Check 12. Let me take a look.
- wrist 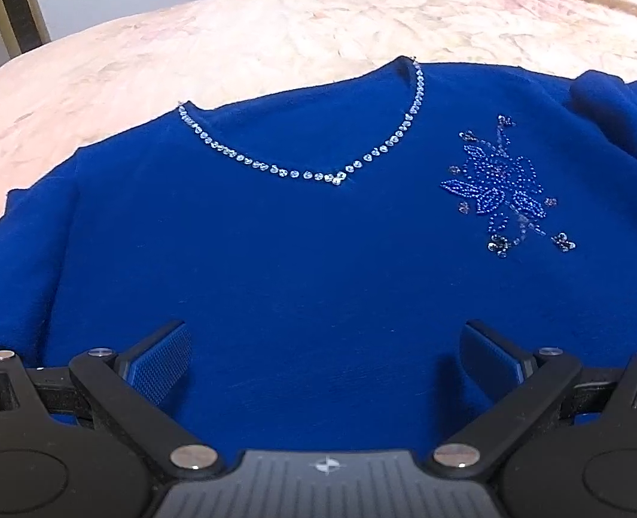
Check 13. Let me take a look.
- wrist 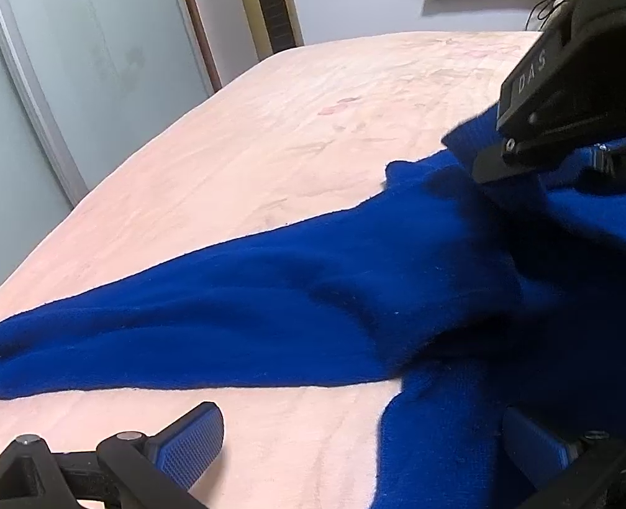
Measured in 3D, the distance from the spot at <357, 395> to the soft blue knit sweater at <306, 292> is 6.2 centimeters.
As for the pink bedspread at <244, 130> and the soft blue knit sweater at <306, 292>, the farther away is the pink bedspread.
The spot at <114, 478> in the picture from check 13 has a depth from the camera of 7.9 centimeters.
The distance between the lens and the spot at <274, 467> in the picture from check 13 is 17.6 centimeters.
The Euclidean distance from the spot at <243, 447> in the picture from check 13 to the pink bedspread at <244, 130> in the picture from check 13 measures 36.3 centimeters.
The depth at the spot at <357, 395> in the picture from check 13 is 19.4 centimeters.
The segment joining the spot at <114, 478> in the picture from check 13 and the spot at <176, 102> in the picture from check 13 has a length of 139.5 centimeters.
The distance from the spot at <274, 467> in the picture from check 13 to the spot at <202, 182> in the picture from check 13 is 28.3 centimeters.
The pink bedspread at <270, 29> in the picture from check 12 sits 44.8 centimeters from the camera.
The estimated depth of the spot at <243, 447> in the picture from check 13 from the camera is 18.6 centimeters.
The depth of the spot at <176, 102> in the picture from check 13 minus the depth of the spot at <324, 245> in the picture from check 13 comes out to 106.6 centimeters.
